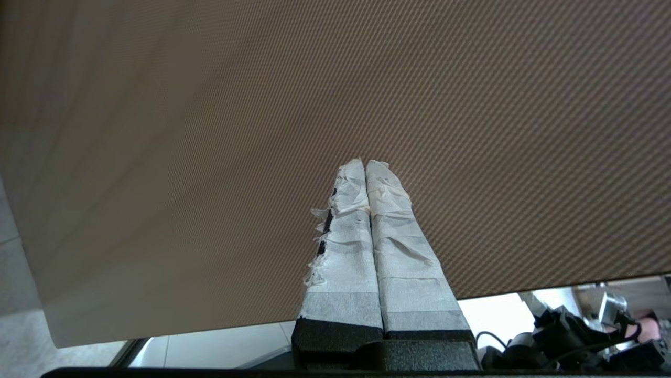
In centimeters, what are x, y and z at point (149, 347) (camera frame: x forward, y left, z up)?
(49.2, 27.0, -22.5)

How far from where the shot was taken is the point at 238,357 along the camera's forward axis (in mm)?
575

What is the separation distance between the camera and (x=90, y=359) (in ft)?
2.10

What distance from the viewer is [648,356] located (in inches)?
17.61

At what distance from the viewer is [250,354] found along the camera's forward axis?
1.935 ft

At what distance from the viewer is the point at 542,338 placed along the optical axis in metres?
0.51

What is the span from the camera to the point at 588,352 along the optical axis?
477 mm

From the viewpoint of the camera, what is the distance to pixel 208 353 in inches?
21.39

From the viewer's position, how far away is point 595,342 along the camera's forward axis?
47.9 centimetres

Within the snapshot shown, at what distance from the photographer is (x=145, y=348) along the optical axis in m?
0.49
